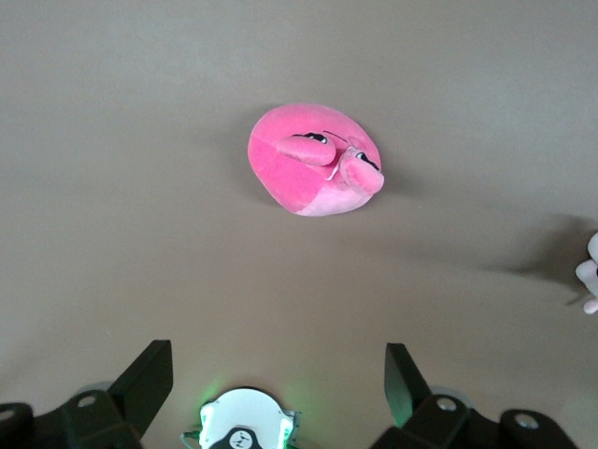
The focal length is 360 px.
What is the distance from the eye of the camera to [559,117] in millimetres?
523

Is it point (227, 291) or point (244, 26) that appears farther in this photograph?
point (227, 291)

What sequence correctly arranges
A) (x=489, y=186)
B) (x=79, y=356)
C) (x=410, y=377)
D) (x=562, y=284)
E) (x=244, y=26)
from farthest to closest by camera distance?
(x=79, y=356) → (x=562, y=284) → (x=489, y=186) → (x=244, y=26) → (x=410, y=377)

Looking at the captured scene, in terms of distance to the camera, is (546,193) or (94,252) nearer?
(546,193)

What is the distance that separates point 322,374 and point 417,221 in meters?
0.332

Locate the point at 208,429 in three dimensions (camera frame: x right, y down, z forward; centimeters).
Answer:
(-17.5, 37.8, 67.5)

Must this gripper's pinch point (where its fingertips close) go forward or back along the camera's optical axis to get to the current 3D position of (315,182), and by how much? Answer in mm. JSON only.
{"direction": "forward", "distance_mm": 257}

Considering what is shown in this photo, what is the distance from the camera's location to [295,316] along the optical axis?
63.6cm

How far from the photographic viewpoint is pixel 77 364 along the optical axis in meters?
0.683

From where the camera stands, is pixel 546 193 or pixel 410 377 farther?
pixel 546 193

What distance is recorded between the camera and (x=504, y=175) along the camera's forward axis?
0.551 metres

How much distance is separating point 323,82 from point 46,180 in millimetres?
463

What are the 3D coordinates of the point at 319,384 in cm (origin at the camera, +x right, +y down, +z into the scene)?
(3.2, 29.5, 68.1)

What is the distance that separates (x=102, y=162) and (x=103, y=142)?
31mm

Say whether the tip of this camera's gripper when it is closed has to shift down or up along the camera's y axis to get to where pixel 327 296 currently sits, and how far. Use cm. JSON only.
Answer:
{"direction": "down", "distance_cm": 5.3}

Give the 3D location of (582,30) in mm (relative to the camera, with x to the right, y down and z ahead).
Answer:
(380, -268, 489)

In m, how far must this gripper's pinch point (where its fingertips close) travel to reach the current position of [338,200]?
0.302

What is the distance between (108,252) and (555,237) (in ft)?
2.417

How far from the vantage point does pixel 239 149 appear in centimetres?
55.0

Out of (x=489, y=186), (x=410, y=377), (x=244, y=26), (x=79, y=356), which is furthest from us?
(x=79, y=356)

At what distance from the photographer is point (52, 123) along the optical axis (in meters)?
0.546

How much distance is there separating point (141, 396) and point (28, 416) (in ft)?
0.102

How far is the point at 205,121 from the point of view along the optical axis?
53.8 cm

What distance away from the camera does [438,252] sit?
593 mm

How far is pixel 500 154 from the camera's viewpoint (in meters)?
0.542

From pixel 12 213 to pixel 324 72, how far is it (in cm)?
55.3

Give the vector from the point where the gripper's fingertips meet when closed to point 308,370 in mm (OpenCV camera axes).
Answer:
(23, 202, 507)
